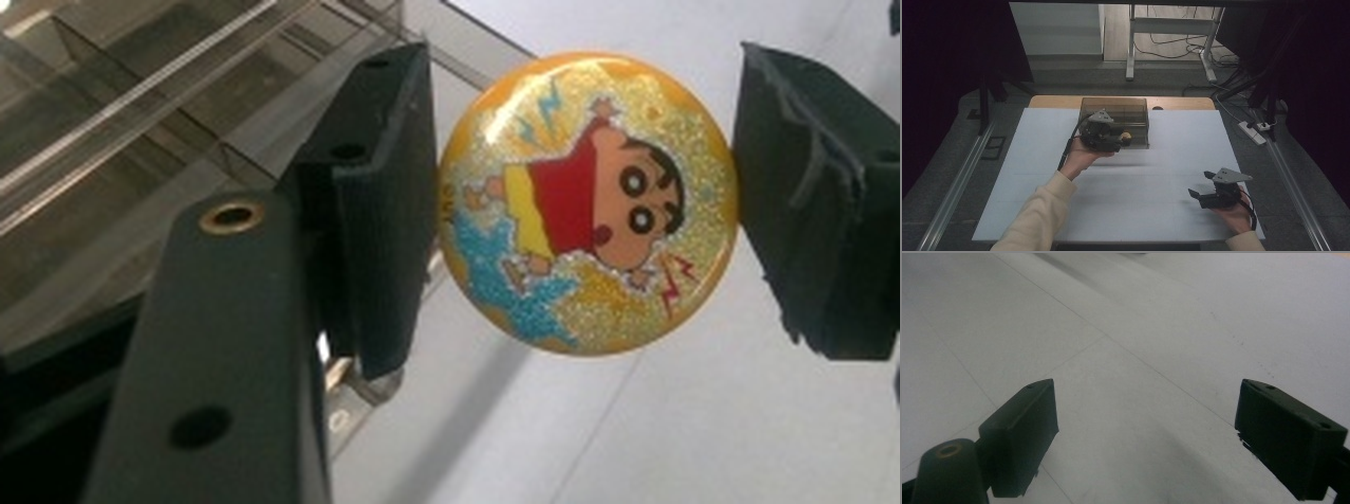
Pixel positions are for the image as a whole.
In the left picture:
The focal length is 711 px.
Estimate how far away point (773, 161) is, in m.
0.09
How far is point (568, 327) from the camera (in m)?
0.09
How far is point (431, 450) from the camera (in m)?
0.23
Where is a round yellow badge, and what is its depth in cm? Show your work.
Pixel: (588, 207)
Endpoints: (588, 53), (588, 352)
Apparent size = 352 - 53 = 299 px
True size ≈ 3.8 cm
Distance from the camera = focal length * true size / apparent size = 711 * 3.8 / 299 = 9.0 cm
